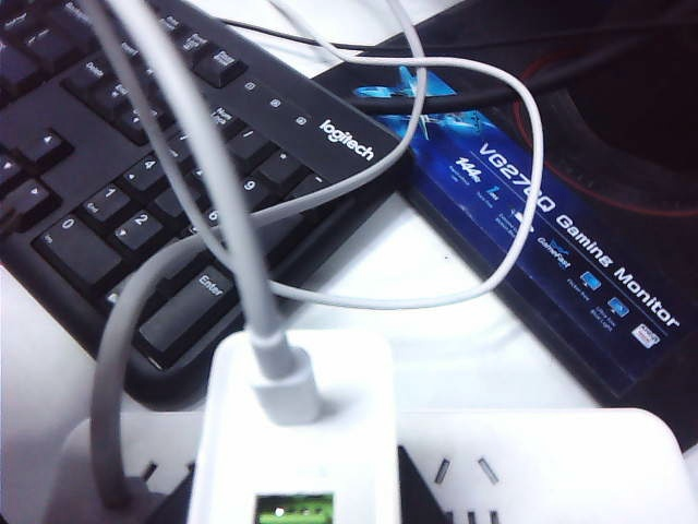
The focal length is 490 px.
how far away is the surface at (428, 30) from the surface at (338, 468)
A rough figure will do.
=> ~28 cm
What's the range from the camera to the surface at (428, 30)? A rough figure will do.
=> ~30 cm
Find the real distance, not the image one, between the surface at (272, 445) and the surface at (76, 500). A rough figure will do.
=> ~8 cm
